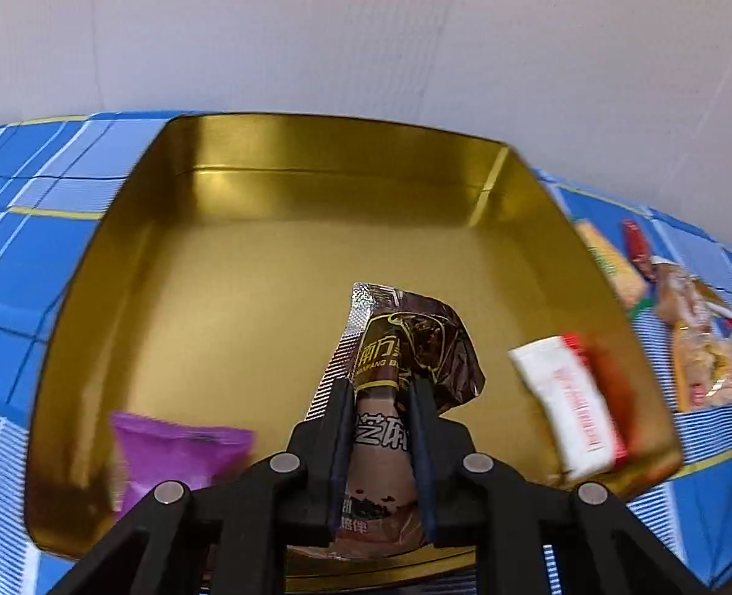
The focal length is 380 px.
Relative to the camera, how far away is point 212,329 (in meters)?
0.188

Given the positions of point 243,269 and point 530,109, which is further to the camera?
point 530,109

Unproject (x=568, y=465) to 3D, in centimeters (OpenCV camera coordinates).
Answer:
(10.1, 8.5, 15.8)

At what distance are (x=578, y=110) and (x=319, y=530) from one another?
0.474 meters

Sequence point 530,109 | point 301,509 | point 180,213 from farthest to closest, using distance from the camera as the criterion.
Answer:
point 530,109
point 180,213
point 301,509

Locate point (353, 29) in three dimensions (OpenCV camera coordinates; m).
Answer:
(-0.015, -0.264, 0.309)

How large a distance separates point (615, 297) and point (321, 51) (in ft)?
1.130

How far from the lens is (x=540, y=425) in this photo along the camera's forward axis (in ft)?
0.599

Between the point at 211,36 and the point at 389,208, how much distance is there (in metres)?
0.272

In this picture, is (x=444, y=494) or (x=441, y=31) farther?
(x=441, y=31)

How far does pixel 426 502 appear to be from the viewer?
0.240 feet

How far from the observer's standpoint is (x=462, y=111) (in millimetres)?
376

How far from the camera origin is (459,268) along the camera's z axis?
0.823 feet

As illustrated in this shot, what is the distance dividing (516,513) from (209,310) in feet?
0.589

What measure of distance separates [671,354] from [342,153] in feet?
1.040

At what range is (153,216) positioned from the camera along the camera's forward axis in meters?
0.224

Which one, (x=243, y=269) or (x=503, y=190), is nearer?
(x=243, y=269)

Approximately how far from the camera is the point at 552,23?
284 millimetres

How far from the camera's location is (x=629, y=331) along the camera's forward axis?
6.80 inches

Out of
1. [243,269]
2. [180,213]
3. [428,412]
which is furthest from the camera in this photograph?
[180,213]

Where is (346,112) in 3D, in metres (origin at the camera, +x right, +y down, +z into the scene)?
(-0.023, -0.201, 0.381)

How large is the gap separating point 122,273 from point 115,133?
0.738ft

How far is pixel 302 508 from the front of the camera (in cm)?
7.0
